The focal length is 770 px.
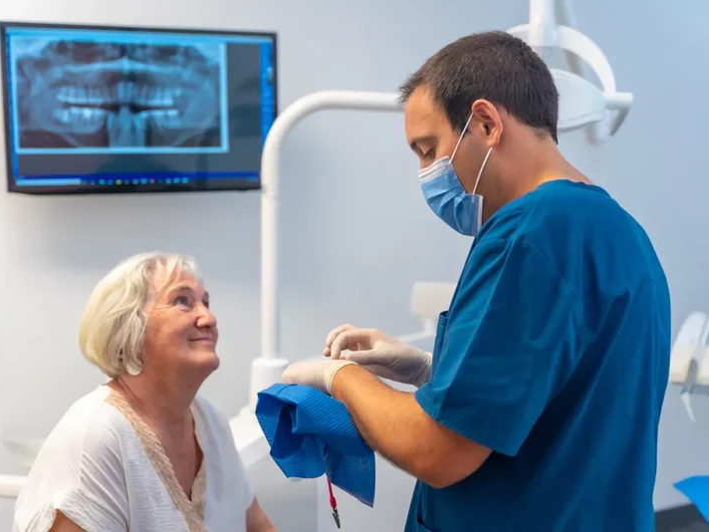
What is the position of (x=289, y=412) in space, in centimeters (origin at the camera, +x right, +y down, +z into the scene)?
(-9, 20, 107)

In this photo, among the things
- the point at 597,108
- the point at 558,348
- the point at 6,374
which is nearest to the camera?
the point at 558,348

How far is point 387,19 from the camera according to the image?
2.28 metres

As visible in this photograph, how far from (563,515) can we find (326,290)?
1.46m

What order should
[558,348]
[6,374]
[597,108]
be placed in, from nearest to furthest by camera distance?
[558,348], [597,108], [6,374]

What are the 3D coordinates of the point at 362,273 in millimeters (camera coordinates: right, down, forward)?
(26, 23, 2336)

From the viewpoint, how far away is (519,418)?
804mm

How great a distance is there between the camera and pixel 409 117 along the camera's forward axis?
100cm

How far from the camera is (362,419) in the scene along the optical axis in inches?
35.6

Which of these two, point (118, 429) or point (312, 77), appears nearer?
point (118, 429)

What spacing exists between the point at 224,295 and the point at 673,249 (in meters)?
1.51

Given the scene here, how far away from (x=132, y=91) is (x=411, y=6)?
0.87 m

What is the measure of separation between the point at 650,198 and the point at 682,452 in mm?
896

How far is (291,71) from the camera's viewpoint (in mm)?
2193

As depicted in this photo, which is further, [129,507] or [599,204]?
[129,507]

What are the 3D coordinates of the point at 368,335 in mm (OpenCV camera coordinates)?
(24, 116, 1293)

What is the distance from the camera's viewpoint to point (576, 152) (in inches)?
98.6

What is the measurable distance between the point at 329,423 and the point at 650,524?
43 centimetres

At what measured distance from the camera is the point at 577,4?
244 centimetres

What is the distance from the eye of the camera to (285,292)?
89.1 inches

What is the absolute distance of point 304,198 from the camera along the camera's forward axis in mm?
2242

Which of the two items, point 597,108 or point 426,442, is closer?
point 426,442

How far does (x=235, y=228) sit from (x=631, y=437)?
148 cm
